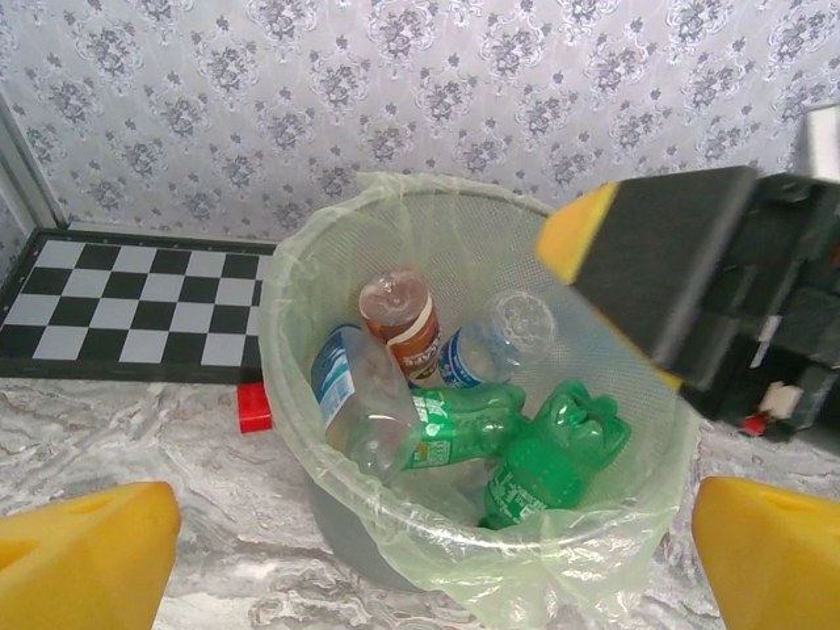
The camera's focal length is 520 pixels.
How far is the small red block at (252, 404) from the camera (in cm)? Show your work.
Physical size ≈ 5.5 cm
Edge pixels: (249, 380), (257, 431)
Apparent size = √((257 - 249)² + (431 - 380)²) = 52 px
Depth = focal length × physical size / apparent size = 520 × 5.5 / 52 = 55.0 cm
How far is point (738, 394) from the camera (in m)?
0.184
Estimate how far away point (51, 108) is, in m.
0.563
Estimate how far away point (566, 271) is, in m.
0.163
